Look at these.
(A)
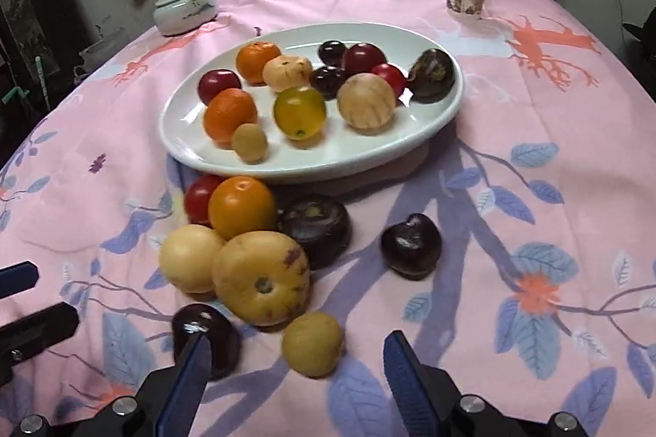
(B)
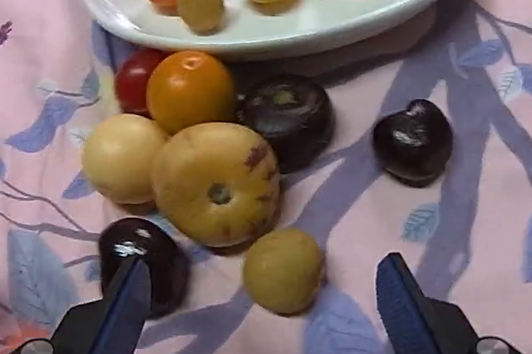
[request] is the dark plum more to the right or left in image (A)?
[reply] Left.
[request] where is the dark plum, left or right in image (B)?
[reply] Left.
